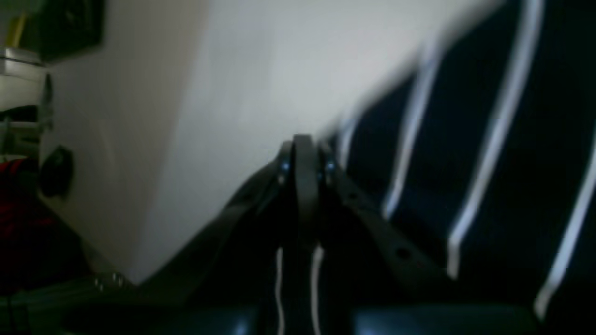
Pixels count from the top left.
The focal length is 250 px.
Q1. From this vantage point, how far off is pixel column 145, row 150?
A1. About 28.4 centimeters.

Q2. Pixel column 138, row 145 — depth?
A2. About 29.8 centimeters.

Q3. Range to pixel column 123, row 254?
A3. About 31.3 centimeters.

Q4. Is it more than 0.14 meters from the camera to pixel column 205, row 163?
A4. Yes.

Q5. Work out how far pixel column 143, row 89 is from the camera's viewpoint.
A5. About 29.3 centimeters.

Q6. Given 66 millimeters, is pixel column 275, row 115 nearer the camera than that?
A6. No.

